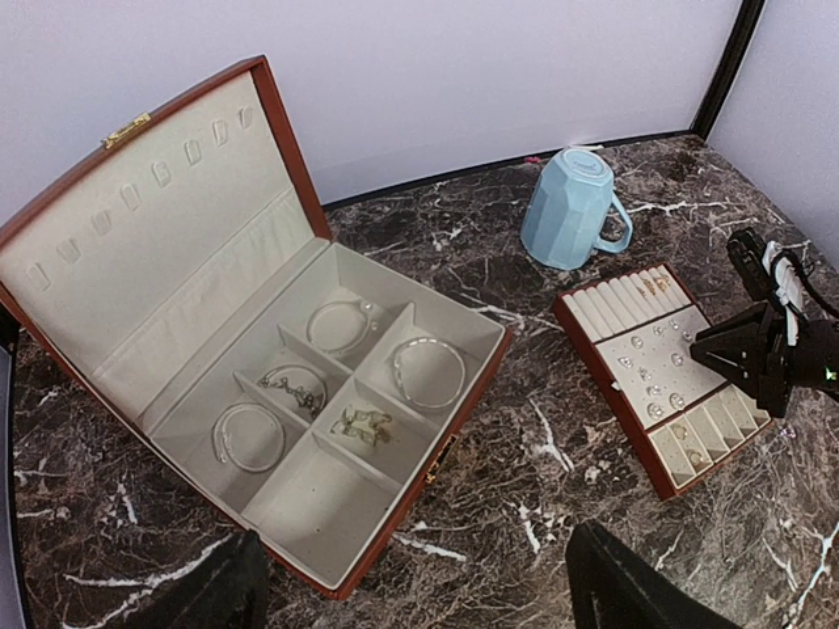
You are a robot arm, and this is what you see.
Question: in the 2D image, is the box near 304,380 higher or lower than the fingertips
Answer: In the 2D image, the box near 304,380 appears higher than the fingertips.

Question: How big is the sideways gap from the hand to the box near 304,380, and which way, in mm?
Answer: The side-to-side move that centers the gripper on the box near 304,380 is 91 millimeters left.

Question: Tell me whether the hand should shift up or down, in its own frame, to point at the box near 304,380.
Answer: In the gripper frame, the vertical direction toward the box near 304,380 is down.

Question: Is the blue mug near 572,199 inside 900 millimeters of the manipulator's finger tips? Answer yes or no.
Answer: Yes.

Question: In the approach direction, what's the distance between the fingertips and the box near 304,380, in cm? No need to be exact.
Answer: Depth-wise, along the approach, the box near 304,380 lies in front of the fingers by 25 centimeters.

